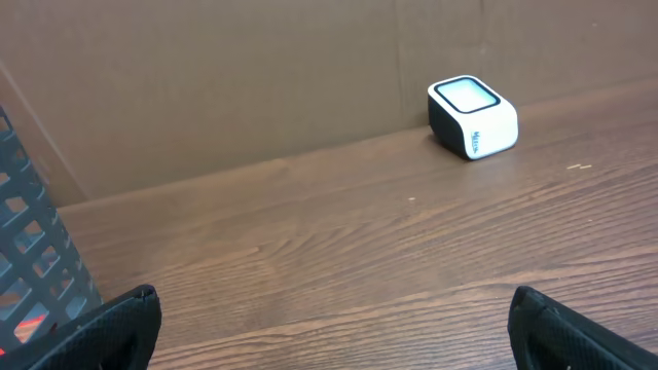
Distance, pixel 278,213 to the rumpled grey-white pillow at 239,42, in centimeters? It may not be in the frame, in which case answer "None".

None

Now find how far pixel 554,66 is from pixel 491,263. (Unit: centimeters)

47.0

Distance of the brown cardboard wall at 257,71 from the lens, in centimeters? It may not be in the frame, in which case answer "None".

55.3

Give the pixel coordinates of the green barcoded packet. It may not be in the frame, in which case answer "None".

None

